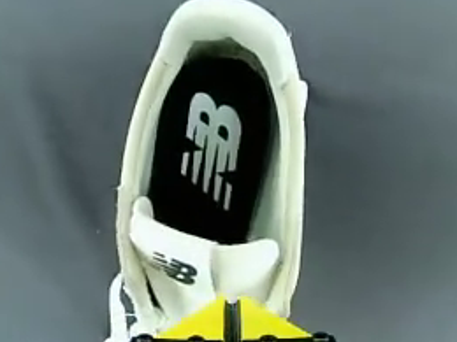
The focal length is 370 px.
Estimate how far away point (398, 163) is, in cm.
23.5
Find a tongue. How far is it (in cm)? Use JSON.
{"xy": [192, 270], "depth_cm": 12.3}
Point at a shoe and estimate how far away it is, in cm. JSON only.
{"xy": [211, 174], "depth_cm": 19.6}
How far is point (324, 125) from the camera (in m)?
0.235
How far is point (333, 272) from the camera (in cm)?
23.6
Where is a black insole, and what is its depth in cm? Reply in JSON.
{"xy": [215, 114], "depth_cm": 19.3}
